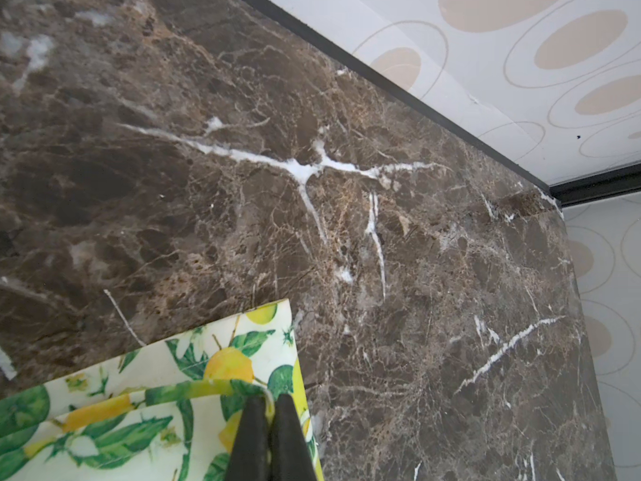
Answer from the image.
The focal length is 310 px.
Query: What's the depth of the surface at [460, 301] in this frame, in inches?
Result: Maybe 11.5 inches.
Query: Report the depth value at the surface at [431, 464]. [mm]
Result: Estimated at 228 millimetres.
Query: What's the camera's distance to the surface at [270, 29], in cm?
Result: About 19.8 centimetres from the camera.
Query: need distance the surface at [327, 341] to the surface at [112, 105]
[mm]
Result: Around 156 millimetres.
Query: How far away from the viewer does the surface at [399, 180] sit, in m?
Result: I'd say 0.264 metres.
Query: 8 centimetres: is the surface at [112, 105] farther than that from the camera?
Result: yep
